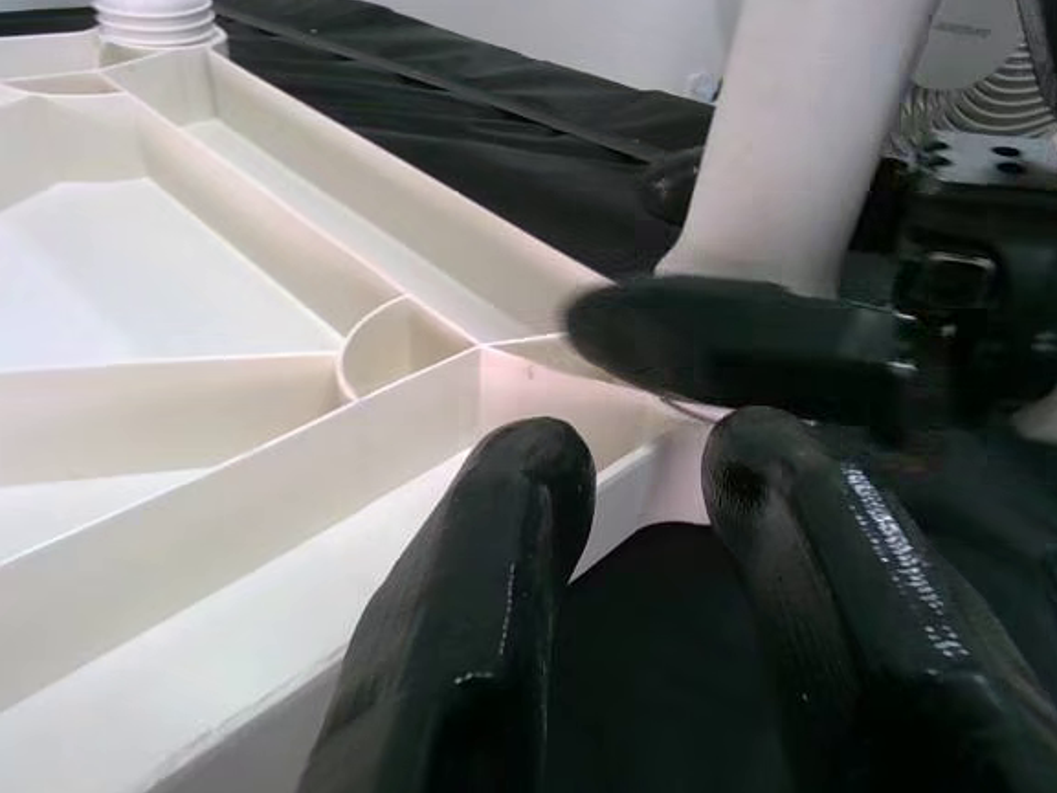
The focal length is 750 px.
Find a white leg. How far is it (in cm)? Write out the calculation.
Location: (830, 33)
Edges: (724, 88), (883, 138)
Apparent span = sqrt((883 - 724)**2 + (138 - 88)**2) = 167 px
True span ~ 3.6 cm
Distance = focal length * true span / apparent span = 750 * 3.6 / 167 = 16.2 cm
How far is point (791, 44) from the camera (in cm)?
15.2
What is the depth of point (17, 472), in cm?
17.6
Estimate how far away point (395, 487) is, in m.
0.183
